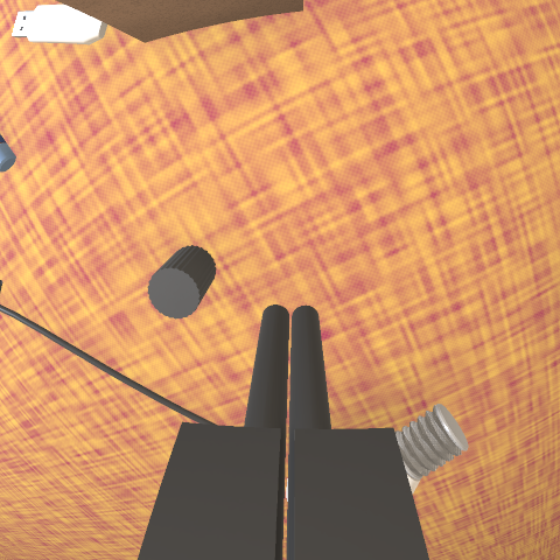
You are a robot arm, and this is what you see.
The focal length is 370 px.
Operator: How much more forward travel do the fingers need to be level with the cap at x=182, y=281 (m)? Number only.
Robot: 0.009
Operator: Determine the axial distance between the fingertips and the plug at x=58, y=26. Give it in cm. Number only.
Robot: 3.0
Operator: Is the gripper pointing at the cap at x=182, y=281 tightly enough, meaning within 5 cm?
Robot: yes
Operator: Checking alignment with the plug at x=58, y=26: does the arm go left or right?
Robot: left
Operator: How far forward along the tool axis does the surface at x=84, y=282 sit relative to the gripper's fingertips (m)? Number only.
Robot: 0.037
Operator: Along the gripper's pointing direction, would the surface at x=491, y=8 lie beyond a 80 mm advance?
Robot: no
